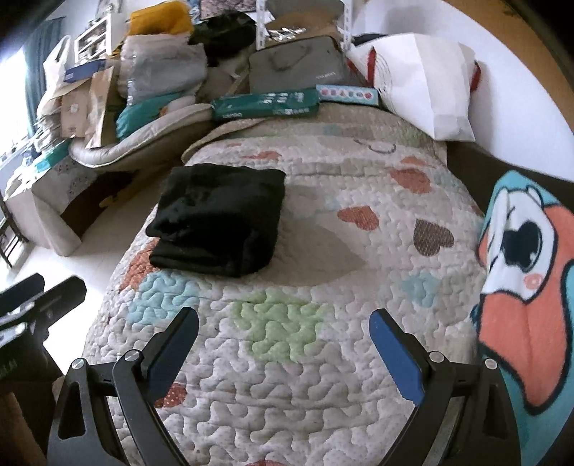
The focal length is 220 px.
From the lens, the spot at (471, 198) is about 353 millimeters away.
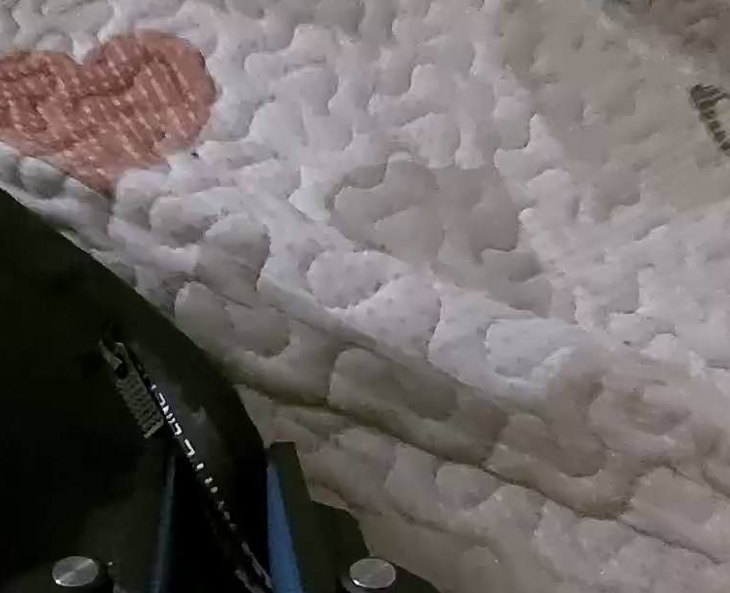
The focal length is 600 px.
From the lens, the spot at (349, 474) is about 153 millimeters away.
